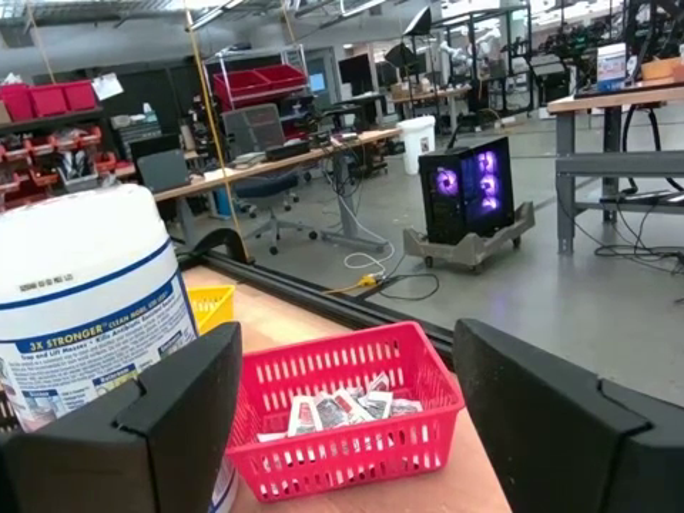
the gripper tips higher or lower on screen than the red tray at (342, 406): higher
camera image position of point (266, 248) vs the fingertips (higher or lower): higher
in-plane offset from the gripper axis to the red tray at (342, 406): right 2 centimeters and down 16 centimeters
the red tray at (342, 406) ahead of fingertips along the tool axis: 18 centimeters
